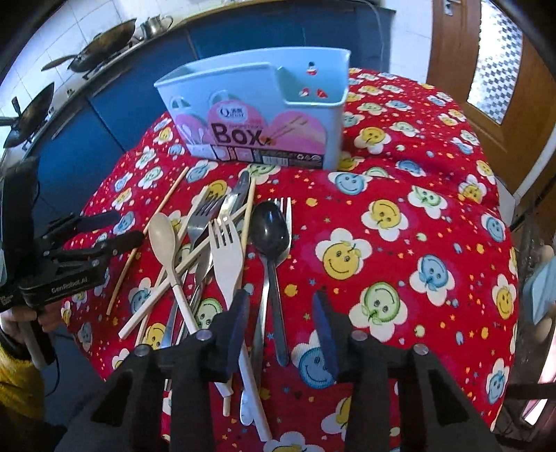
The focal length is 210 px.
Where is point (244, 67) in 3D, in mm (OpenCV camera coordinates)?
(-26, -128, 118)

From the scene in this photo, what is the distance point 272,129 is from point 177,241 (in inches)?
5.12

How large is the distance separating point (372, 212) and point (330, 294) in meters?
0.075

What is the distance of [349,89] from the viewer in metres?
0.263

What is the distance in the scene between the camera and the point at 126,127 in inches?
20.05

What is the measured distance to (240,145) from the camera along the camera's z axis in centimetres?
19.6

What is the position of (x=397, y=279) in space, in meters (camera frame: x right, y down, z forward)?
(0.083, 0.027, 0.131)

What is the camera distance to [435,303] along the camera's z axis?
0.382 ft

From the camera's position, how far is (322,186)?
180 millimetres

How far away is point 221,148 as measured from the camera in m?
0.208

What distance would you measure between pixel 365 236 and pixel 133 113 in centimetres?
77.4

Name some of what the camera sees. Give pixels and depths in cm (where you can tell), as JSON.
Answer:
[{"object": "wooden door", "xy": [493, 80]}, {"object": "cloth-covered bench", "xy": [417, 194], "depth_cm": 15.6}, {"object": "metal kettle", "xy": [154, 24]}]

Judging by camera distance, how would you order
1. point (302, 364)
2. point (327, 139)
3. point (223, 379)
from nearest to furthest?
1. point (223, 379)
2. point (302, 364)
3. point (327, 139)

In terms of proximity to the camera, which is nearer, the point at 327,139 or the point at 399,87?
the point at 327,139

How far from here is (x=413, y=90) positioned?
0.254m

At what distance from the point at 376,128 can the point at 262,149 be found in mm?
137

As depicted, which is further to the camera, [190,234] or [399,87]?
[399,87]

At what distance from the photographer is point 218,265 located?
0.502 ft
